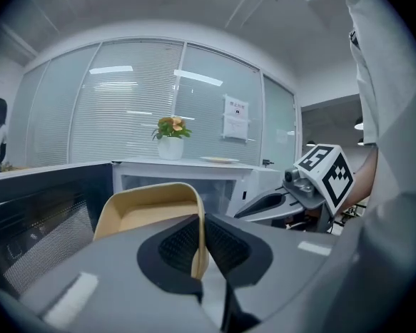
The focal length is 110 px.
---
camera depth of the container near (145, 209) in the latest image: 15.1 cm.
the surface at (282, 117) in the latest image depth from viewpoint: 142.5 cm.
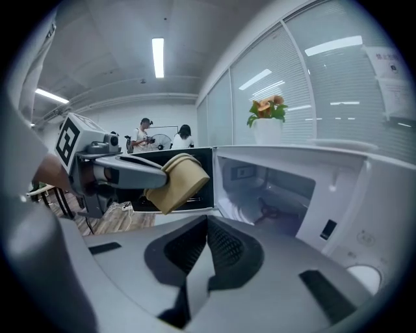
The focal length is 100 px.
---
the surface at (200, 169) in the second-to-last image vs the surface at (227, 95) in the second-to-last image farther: The surface at (227, 95) in the second-to-last image.
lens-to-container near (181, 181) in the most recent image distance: 14.0 cm.
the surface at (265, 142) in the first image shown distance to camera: 131.6 cm.
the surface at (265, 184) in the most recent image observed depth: 41.6 cm.
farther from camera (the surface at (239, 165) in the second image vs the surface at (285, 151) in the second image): The surface at (239, 165) in the second image.
